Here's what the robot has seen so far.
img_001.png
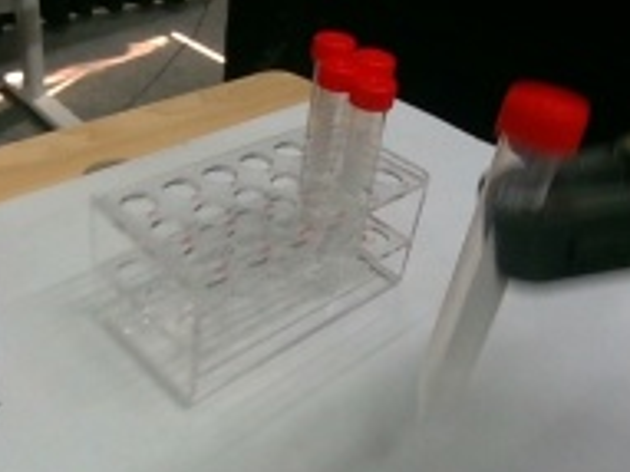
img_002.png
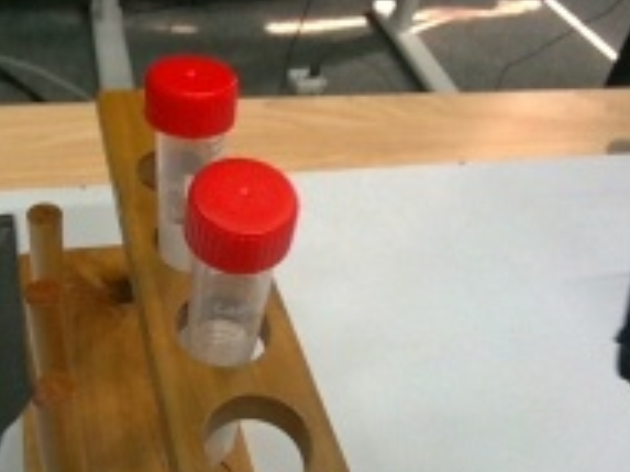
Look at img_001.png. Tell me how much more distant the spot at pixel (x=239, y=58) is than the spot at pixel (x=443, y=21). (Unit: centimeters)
35
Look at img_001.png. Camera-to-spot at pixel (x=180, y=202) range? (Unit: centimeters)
33
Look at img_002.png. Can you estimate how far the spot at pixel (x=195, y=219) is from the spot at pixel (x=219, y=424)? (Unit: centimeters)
5
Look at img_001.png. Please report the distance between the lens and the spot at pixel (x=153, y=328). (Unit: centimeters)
36
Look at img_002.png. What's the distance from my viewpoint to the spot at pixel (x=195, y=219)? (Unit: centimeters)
13
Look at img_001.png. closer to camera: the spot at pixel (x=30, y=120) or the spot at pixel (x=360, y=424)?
spot at pixel (x=360, y=424)
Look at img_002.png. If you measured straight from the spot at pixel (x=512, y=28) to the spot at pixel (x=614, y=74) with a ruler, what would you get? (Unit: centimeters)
54
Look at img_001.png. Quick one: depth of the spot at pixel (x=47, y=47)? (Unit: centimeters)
211
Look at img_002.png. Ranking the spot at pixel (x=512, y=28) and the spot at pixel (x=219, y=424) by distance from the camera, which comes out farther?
spot at pixel (x=512, y=28)
